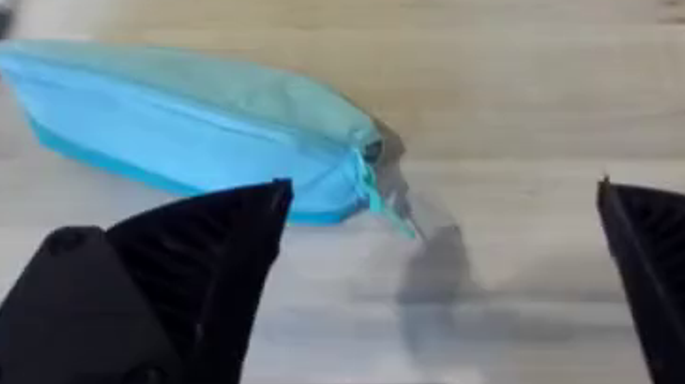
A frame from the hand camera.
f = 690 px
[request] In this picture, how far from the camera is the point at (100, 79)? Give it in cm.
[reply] 38.0
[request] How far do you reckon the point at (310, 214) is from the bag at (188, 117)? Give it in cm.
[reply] 9.6
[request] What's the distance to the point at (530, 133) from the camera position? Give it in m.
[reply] 0.426
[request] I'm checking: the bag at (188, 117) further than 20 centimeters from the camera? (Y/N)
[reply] Y
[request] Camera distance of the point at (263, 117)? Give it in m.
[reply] 0.368
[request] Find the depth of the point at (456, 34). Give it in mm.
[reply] 445
